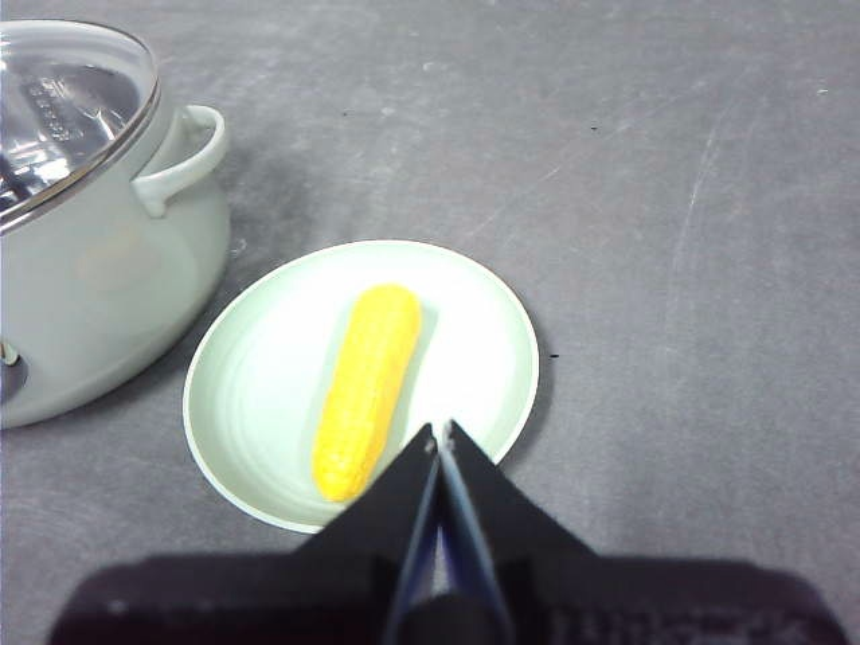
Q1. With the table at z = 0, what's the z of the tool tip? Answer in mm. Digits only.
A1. 181

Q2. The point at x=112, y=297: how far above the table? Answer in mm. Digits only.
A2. 78

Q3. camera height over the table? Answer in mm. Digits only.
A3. 300

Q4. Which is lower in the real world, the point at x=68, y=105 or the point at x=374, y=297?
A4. point at x=374, y=297

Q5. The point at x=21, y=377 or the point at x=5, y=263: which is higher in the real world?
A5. point at x=5, y=263

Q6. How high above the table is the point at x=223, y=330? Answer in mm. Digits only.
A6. 24

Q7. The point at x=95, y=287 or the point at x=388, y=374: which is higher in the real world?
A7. point at x=95, y=287

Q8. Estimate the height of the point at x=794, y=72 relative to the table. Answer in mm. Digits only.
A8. 0

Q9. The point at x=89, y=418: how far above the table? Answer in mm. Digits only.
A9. 0

